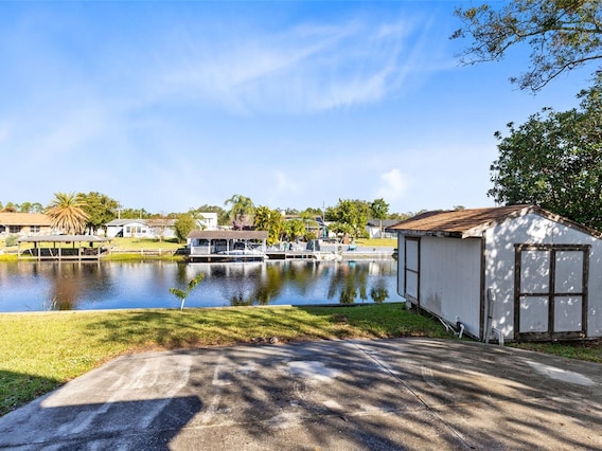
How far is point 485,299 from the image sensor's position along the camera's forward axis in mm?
6639

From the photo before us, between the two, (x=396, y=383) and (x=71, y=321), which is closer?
(x=396, y=383)

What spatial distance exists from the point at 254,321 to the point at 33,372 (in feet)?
14.9

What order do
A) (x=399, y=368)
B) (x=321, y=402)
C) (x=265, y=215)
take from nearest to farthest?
(x=321, y=402)
(x=399, y=368)
(x=265, y=215)

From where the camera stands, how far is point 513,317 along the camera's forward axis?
671cm

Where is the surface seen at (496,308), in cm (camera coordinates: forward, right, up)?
(669, 374, -159)

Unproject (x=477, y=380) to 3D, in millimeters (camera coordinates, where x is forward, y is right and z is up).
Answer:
(4772, 2410, -2122)

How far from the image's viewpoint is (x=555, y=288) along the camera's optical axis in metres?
6.77

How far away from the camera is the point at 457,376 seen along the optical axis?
492 centimetres

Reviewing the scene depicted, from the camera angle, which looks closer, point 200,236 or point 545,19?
point 545,19

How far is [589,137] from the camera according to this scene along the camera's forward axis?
341 inches

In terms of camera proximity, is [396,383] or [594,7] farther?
[594,7]

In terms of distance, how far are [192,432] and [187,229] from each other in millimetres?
46757

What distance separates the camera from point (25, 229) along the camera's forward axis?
5391cm

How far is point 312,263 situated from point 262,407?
32.1 metres

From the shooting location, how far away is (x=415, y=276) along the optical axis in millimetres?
9711

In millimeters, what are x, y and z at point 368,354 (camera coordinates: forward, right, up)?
(5998, 1150, -2202)

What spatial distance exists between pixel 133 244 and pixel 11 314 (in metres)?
40.5

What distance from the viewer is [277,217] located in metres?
44.3

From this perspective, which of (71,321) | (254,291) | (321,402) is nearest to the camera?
(321,402)

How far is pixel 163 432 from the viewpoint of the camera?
142 inches

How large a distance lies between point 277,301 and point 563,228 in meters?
13.8

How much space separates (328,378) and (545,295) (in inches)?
189
